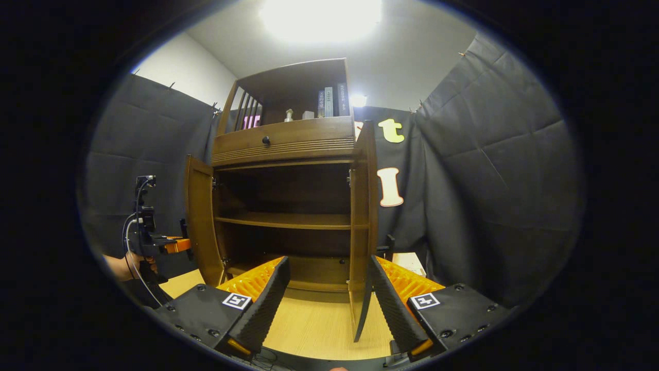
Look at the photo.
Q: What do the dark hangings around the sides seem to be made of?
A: Black fabric
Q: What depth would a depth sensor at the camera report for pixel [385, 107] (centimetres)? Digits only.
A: 132.3
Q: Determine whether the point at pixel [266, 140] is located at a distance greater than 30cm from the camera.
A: yes
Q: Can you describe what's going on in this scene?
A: A brown cabinet stands with its lower doors open, showing mostly empty shelves, while a few items sit in the open space at its top. Dark cloth hangs on both sides under a bright ceiling light, and two black and orange gripper fingers reach in from the bottom. Another gripper-like device is held by a hand on the left.
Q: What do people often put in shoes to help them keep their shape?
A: Shoe trees or crumpled paper
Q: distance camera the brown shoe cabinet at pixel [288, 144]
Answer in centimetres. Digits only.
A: 49.1
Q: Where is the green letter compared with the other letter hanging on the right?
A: The green letter is above the other letter.
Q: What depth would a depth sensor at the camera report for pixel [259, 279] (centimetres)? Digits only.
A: 10.5
